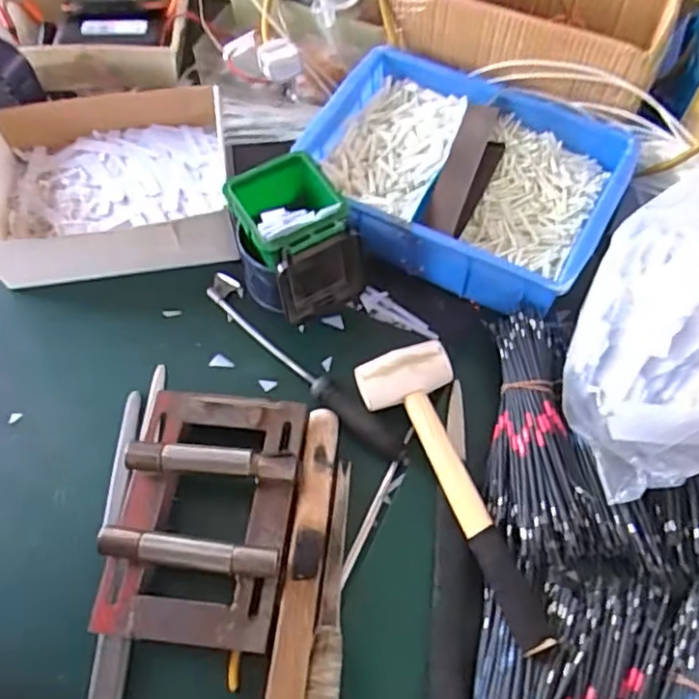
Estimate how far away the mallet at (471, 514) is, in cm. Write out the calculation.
Opposite edges: (407, 346), (527, 657)
True size across the view: about 27.2 cm
Size in the image = sqrt((527 - 407)^2 + (657 - 346)^2) = 333 px
Focal length: about 640 px
Distance from the camera = focal length * true size / size in the image = 640 * 27.2 / 333 = 52.3 cm
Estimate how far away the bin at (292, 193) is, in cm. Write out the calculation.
Opposite edges: (244, 233), (332, 183)
True size across the view: about 8.7 cm
Size in the image = sqrt((332 - 244)^2 + (233 - 183)^2) = 101 px
Distance from the camera = focal length * true size / size in the image = 640 * 8.7 / 101 = 55.1 cm
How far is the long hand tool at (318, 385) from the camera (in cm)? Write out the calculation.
Opposite edges: (213, 279), (400, 461)
True size across the view: about 24.2 cm
Size in the image = sqrt((400 - 213)^2 + (461 - 279)^2) = 261 px
Distance from the camera = focal length * true size / size in the image = 640 * 24.2 / 261 = 59.3 cm
